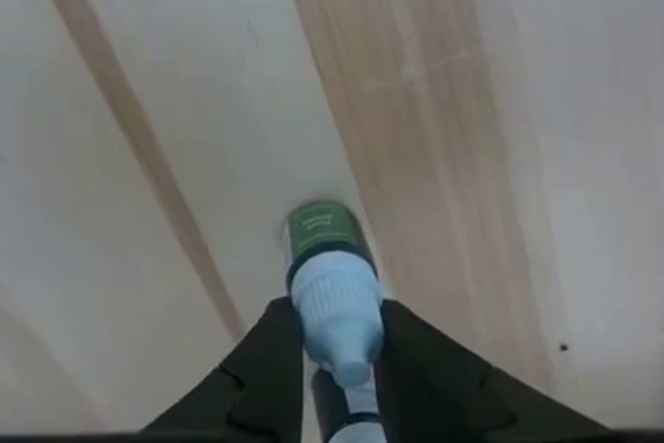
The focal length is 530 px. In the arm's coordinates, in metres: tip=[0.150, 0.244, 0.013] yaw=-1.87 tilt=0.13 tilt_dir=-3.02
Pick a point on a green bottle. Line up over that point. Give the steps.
Green bottle: at (330, 278)
Spot straight below the gripper: (336, 317)
Gap right in the picture ≈ -0.002 m
Gap up in the picture ≈ 0.011 m
Picture right, in the arm's axes = (cos(yaw), sin(yaw)) = (cos(-1.87), sin(-1.87)) = (-0.295, -0.956)
Picture up, in the arm's axes = (-sin(yaw), cos(yaw)) = (0.956, -0.295)
Move = gap right × picture right + gap up × picture up = -0.002 × (-0.295, -0.956) + 0.011 × (0.956, -0.295) = (0.011, -0.001) m
Goal = tip + move = (0.150, 0.244) + (0.011, -0.001) = (0.161, 0.243) m
Distance to move = √(0.011² + (-0.001)²) = 0.011 m
Lined up already (within 0.02 m)? 0.011 < 0.02, so yes
